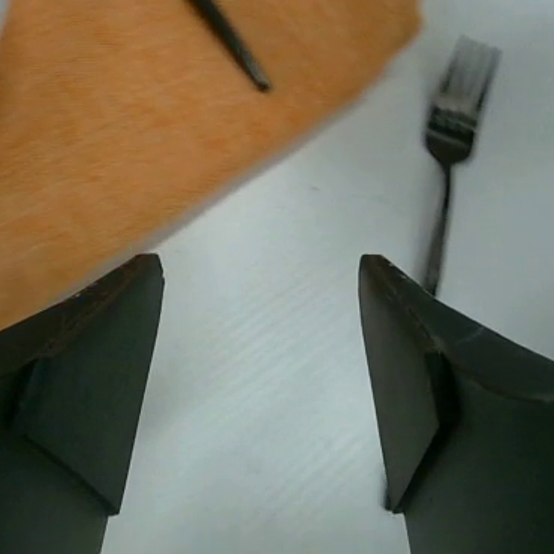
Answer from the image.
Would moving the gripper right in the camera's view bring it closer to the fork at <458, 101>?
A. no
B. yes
B
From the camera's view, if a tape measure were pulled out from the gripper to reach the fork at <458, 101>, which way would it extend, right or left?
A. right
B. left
A
